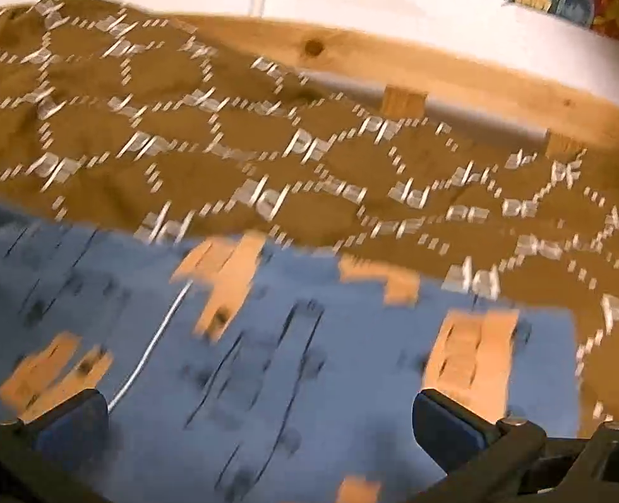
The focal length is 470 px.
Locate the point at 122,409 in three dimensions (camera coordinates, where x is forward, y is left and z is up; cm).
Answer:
(17.7, 7.7, -6.6)

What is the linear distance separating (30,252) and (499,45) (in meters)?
0.540

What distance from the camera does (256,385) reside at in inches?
7.72

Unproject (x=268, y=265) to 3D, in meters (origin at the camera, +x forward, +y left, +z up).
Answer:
(0.270, 0.023, -0.008)

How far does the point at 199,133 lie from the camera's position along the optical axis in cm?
38.4

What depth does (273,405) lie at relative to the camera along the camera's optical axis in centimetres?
19.0

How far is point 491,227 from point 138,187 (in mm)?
252

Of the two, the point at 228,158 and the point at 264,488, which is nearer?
the point at 264,488

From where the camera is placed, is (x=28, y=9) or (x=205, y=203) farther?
(x=28, y=9)

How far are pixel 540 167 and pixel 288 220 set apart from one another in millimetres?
266

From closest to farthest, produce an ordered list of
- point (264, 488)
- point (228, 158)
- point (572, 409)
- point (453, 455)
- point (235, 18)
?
1. point (453, 455)
2. point (264, 488)
3. point (572, 409)
4. point (228, 158)
5. point (235, 18)

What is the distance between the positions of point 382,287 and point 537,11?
46.5cm

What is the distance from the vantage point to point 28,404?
16.9 centimetres

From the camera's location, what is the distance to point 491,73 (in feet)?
1.520

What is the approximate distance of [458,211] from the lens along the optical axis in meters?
0.367

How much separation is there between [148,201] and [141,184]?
0.016 meters

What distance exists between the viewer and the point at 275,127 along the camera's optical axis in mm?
420

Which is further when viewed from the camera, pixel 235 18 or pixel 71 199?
pixel 235 18

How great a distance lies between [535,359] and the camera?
20.1 centimetres

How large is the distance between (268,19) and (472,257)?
374mm

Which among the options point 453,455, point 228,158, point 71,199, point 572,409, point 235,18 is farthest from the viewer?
point 235,18

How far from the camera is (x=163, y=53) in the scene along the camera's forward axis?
40.7cm

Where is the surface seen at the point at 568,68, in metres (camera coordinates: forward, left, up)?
(0.491, -0.325, 0.228)
